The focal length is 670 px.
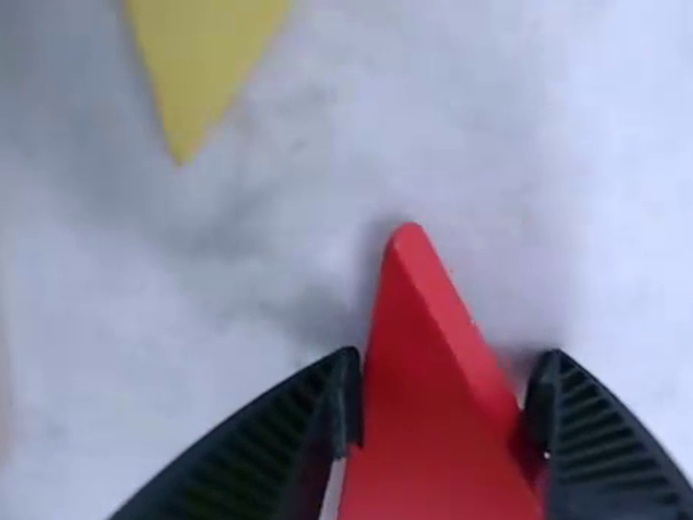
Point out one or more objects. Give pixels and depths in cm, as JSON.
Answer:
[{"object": "red triangle", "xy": [423, 513], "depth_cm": 14.1}]

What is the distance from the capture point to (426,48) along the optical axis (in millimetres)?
100

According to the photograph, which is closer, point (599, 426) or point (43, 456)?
point (599, 426)

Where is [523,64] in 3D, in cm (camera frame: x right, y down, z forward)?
(2.6, -2.9, 9.9)

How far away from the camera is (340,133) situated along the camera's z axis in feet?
0.363

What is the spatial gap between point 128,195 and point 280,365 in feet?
0.150

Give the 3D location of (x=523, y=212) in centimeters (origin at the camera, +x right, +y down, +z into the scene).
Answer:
(3.0, -0.8, 11.4)

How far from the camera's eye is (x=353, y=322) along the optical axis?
133mm

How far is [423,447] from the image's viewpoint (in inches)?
5.17

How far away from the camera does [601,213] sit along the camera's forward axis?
11.2cm

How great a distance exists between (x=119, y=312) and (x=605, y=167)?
3.75 inches

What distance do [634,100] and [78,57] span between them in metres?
0.087

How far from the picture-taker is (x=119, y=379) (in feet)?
0.488

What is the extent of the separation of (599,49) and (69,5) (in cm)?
8.0

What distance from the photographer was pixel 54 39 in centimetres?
11.0

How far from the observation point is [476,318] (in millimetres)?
127

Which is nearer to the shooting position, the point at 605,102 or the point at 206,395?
the point at 605,102
